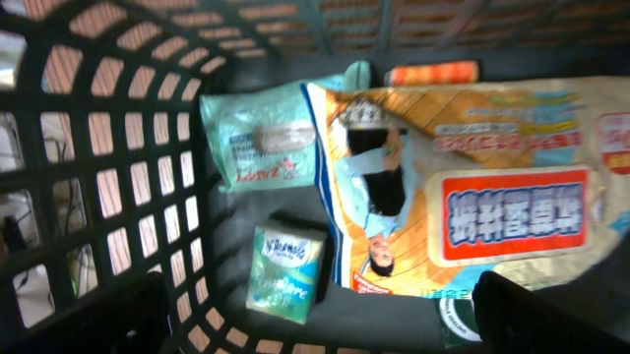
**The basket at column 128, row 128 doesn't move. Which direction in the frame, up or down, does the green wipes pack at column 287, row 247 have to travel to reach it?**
up

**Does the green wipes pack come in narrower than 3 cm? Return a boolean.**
false

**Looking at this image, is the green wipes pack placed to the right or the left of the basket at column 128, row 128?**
right

